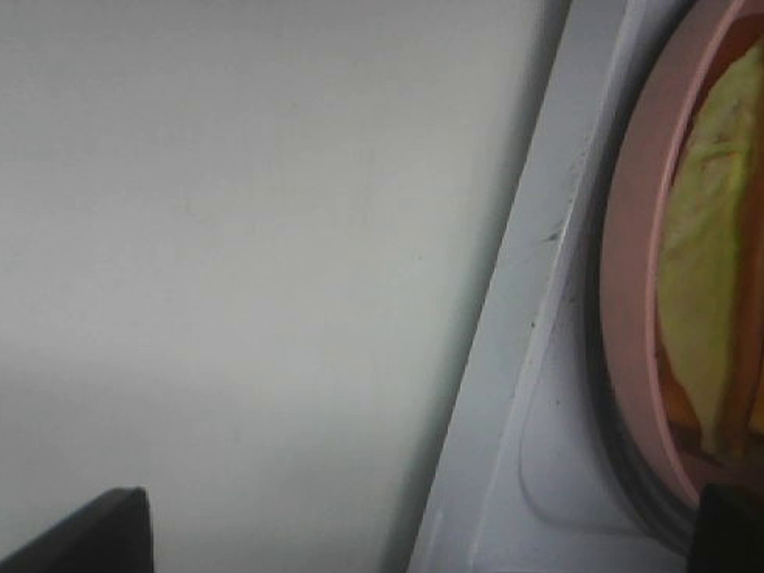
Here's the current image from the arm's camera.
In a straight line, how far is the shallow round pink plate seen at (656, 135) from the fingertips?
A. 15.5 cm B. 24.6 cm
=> A.
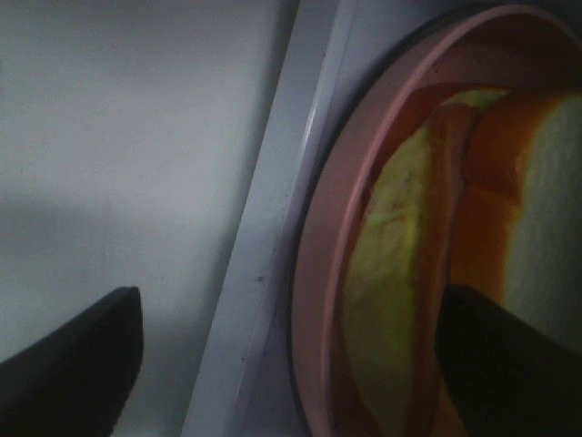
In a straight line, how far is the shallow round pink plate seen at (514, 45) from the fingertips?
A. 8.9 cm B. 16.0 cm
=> B.
